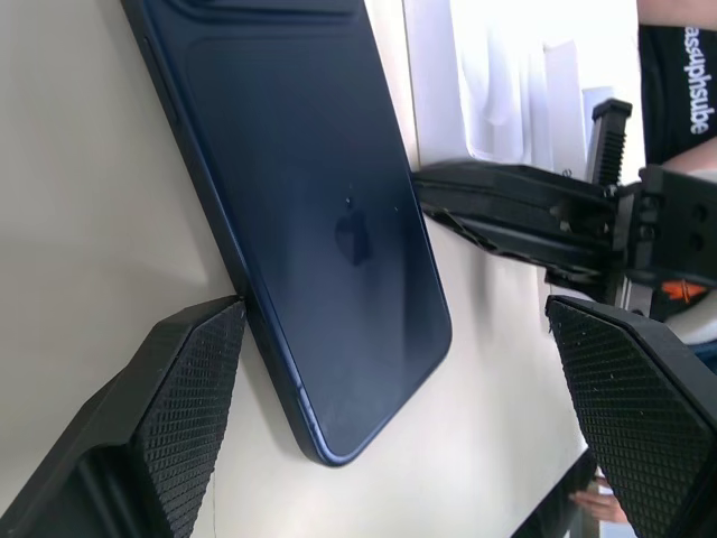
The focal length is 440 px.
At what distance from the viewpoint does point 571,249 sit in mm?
153

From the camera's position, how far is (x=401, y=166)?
0.140 meters

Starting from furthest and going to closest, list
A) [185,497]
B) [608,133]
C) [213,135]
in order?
[608,133], [213,135], [185,497]

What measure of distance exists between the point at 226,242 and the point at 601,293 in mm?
134

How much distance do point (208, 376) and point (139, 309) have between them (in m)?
0.021

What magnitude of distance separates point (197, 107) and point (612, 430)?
0.099 meters

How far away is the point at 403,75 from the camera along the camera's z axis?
15.8 cm

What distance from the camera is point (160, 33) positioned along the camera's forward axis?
84 millimetres

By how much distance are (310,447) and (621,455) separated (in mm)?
67

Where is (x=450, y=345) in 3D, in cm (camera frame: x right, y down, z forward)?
(3.4, 2.7, 16.1)

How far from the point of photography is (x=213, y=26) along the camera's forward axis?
0.092 metres

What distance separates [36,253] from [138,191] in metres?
0.021

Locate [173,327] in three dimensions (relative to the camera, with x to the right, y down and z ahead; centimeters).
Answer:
(-3.2, 1.0, 7.8)

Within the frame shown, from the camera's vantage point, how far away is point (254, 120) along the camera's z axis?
3.88 inches

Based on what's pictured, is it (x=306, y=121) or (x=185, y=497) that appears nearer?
(x=185, y=497)

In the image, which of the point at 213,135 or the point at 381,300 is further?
the point at 381,300

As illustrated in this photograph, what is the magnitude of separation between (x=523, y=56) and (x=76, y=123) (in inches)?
8.98

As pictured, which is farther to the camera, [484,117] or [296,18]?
[484,117]

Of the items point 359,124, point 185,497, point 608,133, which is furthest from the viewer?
point 608,133

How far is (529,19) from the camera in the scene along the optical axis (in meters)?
0.244

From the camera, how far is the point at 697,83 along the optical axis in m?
0.808

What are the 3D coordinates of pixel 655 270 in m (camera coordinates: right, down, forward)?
(0.092, 0.000, 0.135)

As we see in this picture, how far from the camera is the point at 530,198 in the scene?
0.478 feet
